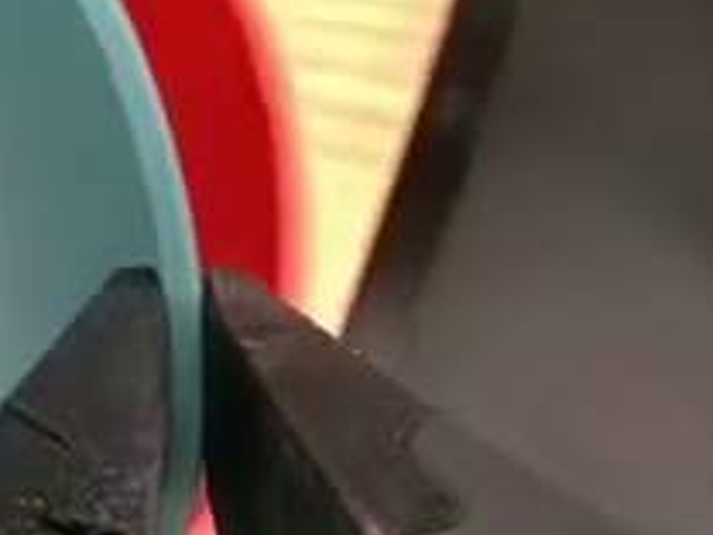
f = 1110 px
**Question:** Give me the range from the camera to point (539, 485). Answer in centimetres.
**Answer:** Estimated at 7.2 cm.

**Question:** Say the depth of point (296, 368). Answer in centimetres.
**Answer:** The camera is 8.5 cm from point (296, 368).

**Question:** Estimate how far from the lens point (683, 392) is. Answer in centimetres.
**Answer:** It's roughly 35.9 cm from the lens.

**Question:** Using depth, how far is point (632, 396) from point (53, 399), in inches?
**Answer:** I get 11.9 in.

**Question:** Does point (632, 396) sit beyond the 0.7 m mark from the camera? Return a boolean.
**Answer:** False

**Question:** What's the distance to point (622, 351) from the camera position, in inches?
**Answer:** Its depth is about 14.1 in.

